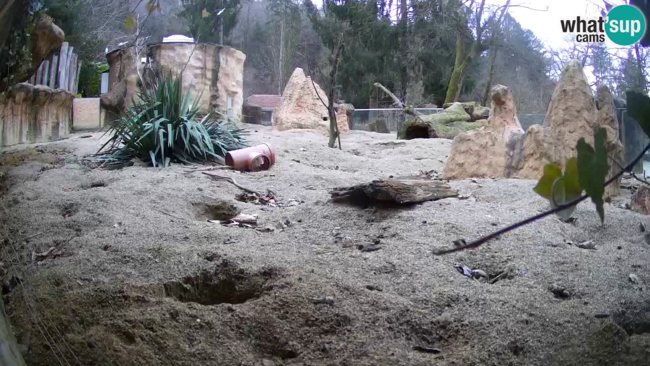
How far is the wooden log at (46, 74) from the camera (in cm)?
762.3
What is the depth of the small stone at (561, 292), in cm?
195.4
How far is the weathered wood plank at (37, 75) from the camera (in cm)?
735.9
